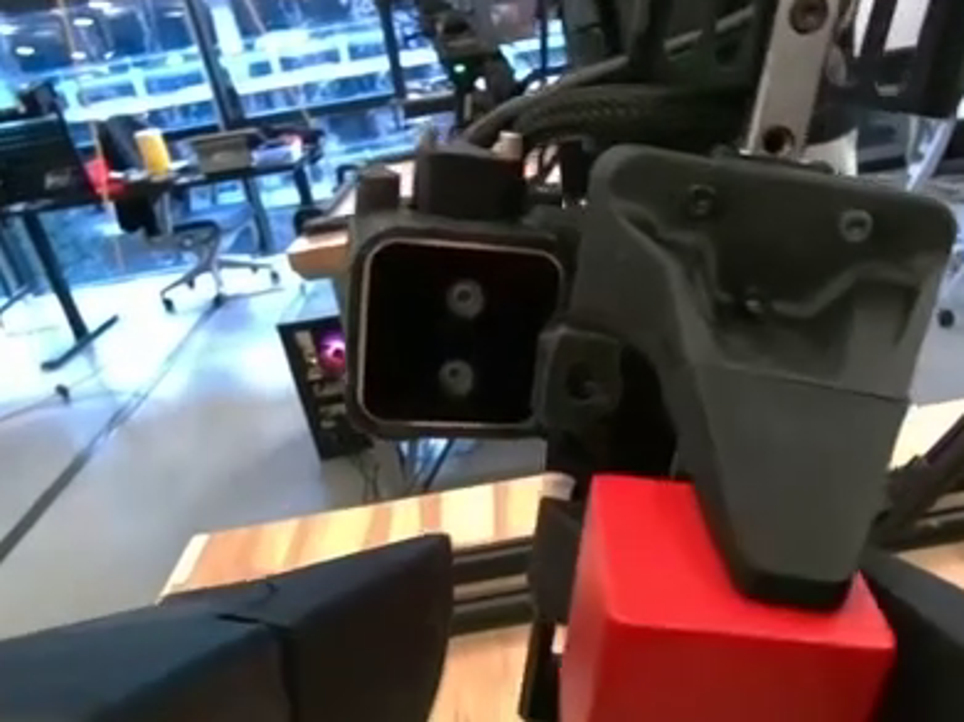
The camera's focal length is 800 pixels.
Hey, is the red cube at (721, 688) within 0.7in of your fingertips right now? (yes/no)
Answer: no
